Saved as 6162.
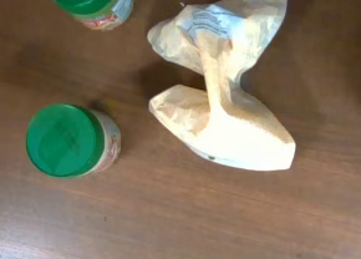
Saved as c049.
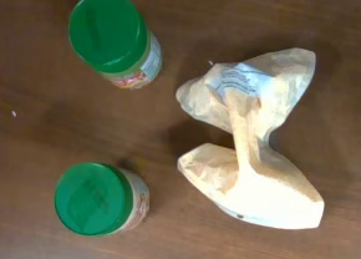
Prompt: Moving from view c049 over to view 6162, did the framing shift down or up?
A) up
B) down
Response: B) down

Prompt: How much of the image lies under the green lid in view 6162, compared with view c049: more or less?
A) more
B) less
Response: A) more

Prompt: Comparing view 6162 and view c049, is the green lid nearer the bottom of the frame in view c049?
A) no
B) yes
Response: B) yes

